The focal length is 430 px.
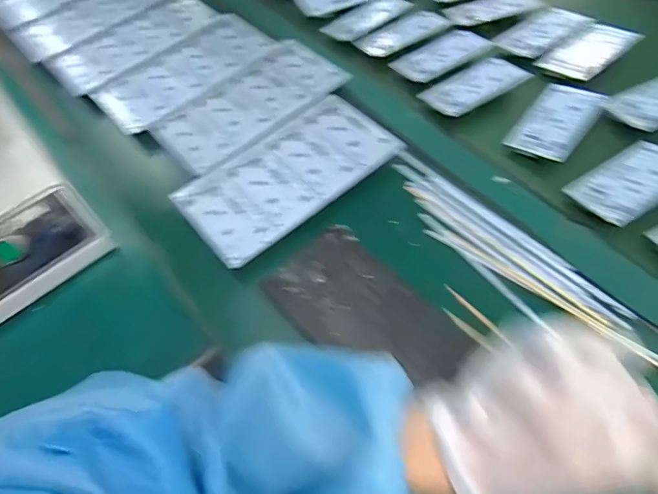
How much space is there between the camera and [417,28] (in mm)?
577

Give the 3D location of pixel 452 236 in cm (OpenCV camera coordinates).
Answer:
(12.2, -1.0, 42.3)

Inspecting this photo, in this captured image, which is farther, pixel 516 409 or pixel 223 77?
pixel 223 77

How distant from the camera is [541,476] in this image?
0.21 m

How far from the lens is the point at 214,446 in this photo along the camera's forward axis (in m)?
0.27

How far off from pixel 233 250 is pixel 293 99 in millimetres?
214

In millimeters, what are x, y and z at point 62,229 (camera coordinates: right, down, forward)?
(-287, -18, 460)

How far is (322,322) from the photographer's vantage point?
1.257ft

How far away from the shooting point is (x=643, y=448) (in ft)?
0.65

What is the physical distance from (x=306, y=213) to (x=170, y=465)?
0.25m

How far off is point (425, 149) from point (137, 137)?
0.34 metres

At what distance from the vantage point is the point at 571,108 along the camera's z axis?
1.551ft

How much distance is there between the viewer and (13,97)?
2.067ft

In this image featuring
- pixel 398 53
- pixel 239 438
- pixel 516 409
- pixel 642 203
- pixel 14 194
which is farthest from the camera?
pixel 398 53

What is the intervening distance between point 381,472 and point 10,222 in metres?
0.45

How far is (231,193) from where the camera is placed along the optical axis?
1.492 ft

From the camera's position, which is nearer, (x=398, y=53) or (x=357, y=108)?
(x=357, y=108)

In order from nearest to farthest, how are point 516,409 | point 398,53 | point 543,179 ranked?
point 516,409 → point 543,179 → point 398,53

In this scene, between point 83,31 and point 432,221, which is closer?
point 432,221

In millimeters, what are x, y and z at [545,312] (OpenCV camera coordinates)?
(189, 57, 372)

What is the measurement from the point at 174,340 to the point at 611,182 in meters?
0.58

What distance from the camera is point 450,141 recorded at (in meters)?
0.48

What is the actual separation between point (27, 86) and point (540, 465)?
0.77m
